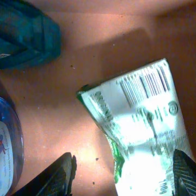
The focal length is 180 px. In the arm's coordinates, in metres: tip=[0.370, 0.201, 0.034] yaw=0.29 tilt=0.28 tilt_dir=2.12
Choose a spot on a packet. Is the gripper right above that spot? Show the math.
Packet: at (142, 120)
Spot straight below the gripper: (117, 152)
Error right in the image ≈ 0.015 m
Error up in the image ≈ 0.021 m
Image right, in the arm's axes = (cos(yaw), sin(yaw)) = (cos(0.29), sin(0.29)) = (0.958, 0.286)
Image up, in the arm's axes = (-sin(yaw), cos(yaw)) = (-0.286, 0.958)
Move = error right × image right + error up × image up = 0.015 × (0.958, 0.286) + 0.021 × (-0.286, 0.958) = (0.008, 0.024) m
Goal = tip + move = (0.370, 0.201) + (0.008, 0.024) = (0.378, 0.225) m
Length of the move = √(0.008² + 0.024²) = 0.025 m
Lined up (within 0.02 m)? 0.025 ≥ 0.02, so no
